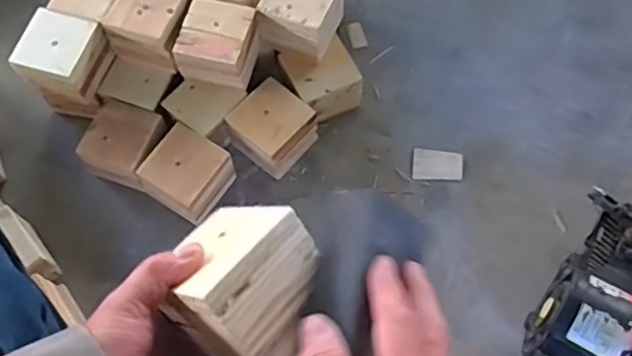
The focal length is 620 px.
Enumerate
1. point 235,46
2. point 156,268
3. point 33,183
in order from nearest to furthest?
point 156,268 < point 235,46 < point 33,183

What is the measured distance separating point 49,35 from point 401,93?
51.8 centimetres

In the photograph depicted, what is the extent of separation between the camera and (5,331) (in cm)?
40.7

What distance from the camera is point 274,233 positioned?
0.398 meters

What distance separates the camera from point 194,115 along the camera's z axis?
87.6cm

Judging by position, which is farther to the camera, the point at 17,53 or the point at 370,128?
the point at 370,128

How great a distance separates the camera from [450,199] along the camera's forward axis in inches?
34.95

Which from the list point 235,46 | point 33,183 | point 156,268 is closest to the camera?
point 156,268

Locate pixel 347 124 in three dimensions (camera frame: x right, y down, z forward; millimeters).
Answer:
(48, -82, 950)

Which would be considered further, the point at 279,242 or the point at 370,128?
the point at 370,128

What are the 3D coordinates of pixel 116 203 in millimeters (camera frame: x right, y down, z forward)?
(-291, 38, 908)

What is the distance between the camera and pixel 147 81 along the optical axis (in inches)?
35.85

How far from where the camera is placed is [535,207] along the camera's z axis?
2.885 feet

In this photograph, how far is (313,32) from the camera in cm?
85.5

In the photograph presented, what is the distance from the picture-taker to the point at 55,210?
91.4 centimetres

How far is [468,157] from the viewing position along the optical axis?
3.018 feet

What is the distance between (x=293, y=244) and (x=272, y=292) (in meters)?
0.034

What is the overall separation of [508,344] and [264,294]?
521 mm

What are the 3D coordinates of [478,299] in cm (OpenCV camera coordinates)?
(21.5, 16.1, 82.4)

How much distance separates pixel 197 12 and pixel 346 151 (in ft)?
0.956

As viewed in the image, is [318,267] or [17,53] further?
[17,53]

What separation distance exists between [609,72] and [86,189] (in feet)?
2.701

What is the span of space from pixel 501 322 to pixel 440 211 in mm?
167
